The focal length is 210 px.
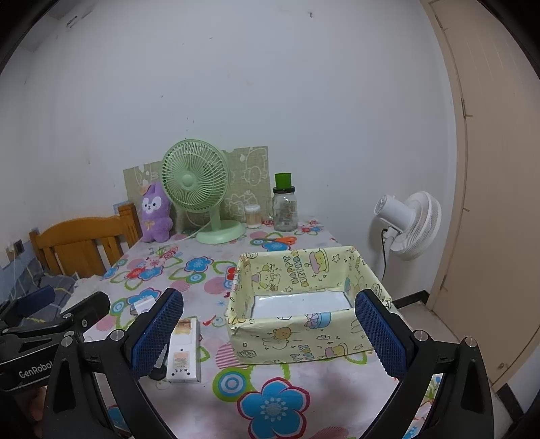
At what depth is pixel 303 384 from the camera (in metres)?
0.209

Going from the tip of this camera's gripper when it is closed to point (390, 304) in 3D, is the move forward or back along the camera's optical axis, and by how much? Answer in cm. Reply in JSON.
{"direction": "forward", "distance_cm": 7.2}

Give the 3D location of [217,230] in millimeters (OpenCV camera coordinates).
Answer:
(-167, -2, 676)

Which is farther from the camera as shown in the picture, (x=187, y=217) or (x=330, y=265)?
(x=187, y=217)

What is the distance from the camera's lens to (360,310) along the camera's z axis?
9.6 centimetres

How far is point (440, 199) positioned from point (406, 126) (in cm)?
46.5

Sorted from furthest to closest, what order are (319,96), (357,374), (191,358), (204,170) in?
1. (319,96)
2. (204,170)
3. (191,358)
4. (357,374)

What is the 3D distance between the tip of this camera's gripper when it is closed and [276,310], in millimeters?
227

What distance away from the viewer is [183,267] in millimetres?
506

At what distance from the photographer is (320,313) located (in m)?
0.202

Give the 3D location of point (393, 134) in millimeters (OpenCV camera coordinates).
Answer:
(548, -427, 723)

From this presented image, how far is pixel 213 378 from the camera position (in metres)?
0.223

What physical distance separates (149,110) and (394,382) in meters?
1.006

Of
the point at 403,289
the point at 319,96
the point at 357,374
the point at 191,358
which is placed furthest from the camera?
the point at 403,289

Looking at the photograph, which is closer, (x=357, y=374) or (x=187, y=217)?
(x=357, y=374)

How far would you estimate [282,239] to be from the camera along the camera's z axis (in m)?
0.630

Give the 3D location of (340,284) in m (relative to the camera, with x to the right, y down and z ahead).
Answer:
(0.130, 0.096, 0.355)

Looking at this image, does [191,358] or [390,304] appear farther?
[191,358]

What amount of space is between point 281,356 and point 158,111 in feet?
2.775

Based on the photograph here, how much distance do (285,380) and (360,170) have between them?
0.795 metres

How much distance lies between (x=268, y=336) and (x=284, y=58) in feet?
2.831

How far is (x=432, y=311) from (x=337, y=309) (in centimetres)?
130.2

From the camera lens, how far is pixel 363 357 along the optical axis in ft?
0.756

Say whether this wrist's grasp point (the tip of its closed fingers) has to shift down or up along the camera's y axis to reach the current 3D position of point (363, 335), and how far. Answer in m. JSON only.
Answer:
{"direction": "down", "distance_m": 0.091}

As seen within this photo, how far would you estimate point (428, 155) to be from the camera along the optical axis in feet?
2.501

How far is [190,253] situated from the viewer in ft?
1.917

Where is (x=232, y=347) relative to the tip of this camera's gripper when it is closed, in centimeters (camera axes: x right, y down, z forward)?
(-4.4, 10.3, 9.1)
